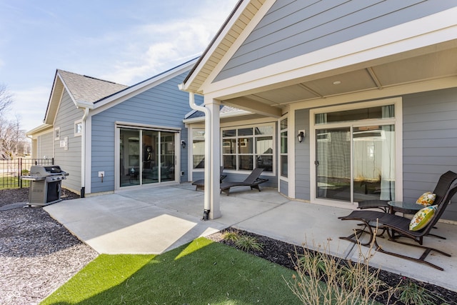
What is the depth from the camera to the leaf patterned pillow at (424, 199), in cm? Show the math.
Opposite edges: (416, 199), (435, 199)
Physical size parallel to the image plane ≈ 32.1 cm
Size in the image = 435 − 416 = 19 px
Focal length ≈ 220 px
Depth = focal length × physical size / size in the image = 220 × 32.1 / 19 = 371.7 cm
